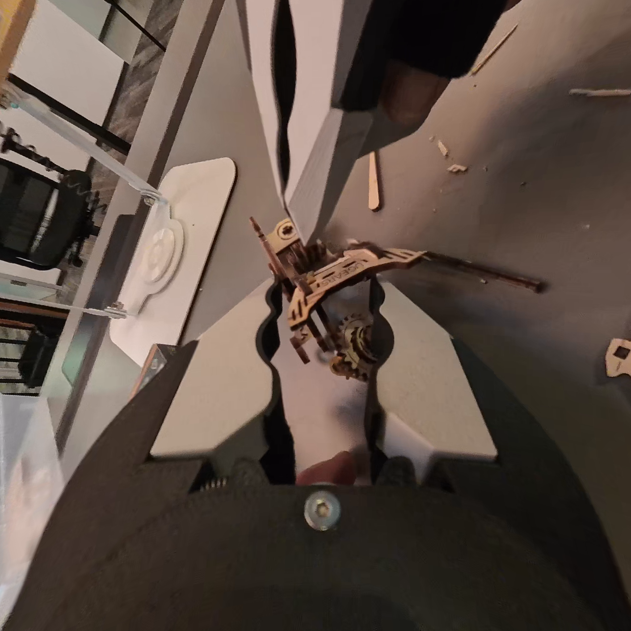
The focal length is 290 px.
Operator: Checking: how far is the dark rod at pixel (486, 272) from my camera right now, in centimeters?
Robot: 12.4 centimeters.
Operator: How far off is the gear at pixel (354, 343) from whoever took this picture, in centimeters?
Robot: 13.1 centimeters.
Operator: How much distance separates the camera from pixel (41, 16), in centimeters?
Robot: 302.6 centimeters.
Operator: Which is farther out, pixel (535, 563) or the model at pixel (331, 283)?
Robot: The model at pixel (331, 283).
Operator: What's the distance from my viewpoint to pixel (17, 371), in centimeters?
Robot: 253.8 centimeters.
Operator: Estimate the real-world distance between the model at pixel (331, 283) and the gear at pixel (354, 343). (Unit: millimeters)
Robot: 32 millimeters.
